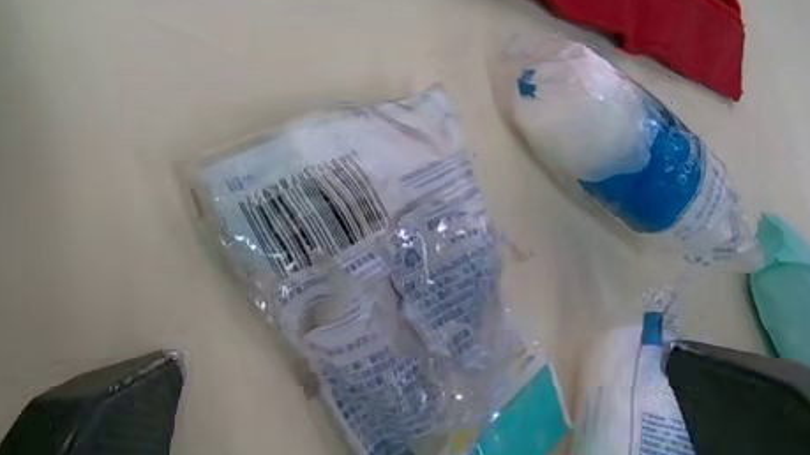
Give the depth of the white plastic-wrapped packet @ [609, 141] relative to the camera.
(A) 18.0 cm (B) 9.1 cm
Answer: (A) 18.0 cm
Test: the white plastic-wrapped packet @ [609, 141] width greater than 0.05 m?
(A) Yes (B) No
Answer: (B) No
